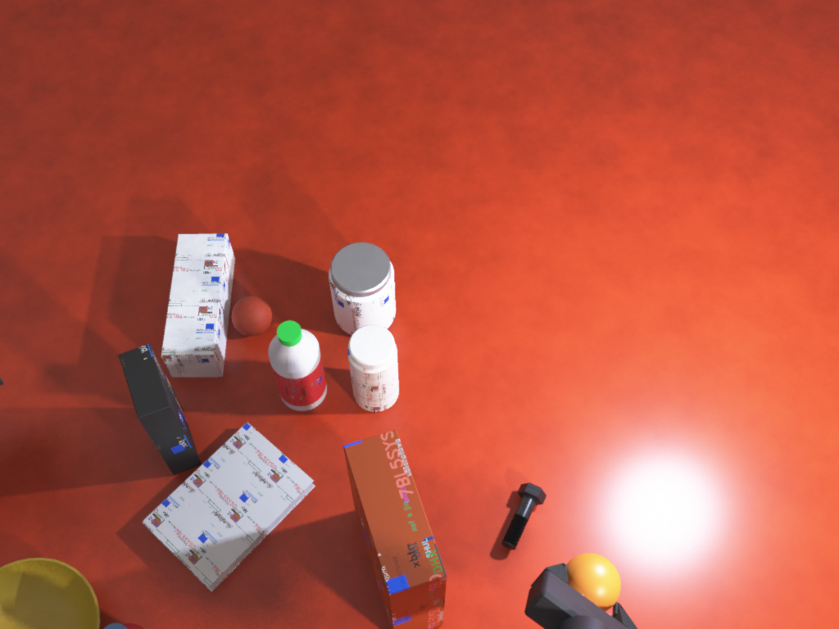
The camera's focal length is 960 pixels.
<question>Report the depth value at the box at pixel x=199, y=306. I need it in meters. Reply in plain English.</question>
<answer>The image puts the box at pixel x=199, y=306 at a depth of 1.3 m.</answer>
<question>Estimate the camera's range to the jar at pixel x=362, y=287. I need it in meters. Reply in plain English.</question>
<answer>The range from the camera to the jar at pixel x=362, y=287 is 1.3 m.</answer>
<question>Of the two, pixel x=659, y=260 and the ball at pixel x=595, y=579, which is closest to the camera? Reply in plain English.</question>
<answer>Checking pixel x=659, y=260 against the ball at pixel x=595, y=579, the one with less depth is the ball at pixel x=595, y=579.</answer>
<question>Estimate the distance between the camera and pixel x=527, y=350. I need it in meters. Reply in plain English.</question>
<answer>In this image, the depth of pixel x=527, y=350 is roughly 1.4 m.</answer>
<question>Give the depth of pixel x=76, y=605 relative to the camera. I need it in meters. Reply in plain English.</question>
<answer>Relative to the camera, pixel x=76, y=605 sits at a depth of 1.2 m.</answer>
